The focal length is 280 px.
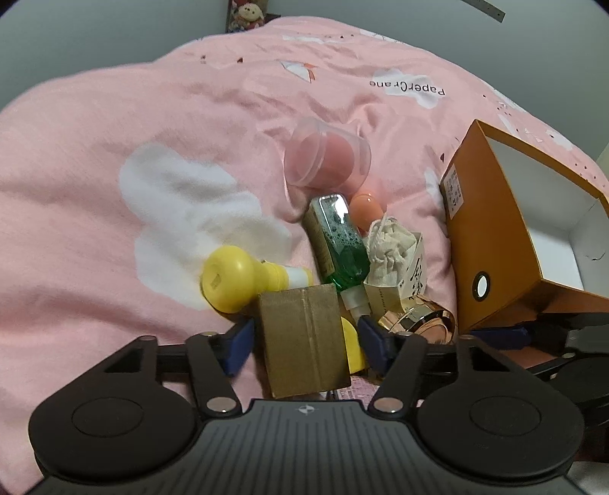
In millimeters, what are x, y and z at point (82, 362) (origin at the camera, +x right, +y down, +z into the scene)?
(-88, 42, 80)

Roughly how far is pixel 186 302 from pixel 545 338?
0.770 ft

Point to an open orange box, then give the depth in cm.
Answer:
[491, 244], 21.2 cm

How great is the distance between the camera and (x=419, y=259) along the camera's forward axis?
0.759 feet

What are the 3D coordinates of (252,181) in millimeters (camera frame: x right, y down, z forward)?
(-41, -54, 206)

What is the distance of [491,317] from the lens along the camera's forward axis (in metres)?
0.200

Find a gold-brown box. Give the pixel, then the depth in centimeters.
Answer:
[305,339], 14.4 centimeters

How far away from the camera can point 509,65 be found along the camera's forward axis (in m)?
1.313

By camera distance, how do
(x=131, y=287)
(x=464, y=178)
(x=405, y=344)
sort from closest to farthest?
(x=405, y=344) < (x=131, y=287) < (x=464, y=178)

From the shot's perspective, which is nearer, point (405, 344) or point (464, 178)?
point (405, 344)

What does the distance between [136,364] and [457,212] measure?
1.036ft

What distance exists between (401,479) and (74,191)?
16.3cm

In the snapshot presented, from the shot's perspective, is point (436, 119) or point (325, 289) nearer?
point (325, 289)

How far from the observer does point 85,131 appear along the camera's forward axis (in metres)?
0.113

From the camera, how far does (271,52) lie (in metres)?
0.488

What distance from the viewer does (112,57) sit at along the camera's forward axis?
2.673 ft

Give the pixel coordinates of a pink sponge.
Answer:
[327, 158]

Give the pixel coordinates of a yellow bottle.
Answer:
[236, 278]

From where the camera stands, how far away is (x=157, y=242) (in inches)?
5.59

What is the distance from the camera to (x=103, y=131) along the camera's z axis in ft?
0.403

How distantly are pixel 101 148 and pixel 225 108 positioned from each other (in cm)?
12.7

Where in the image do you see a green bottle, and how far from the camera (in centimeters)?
[339, 244], 22.4 centimeters
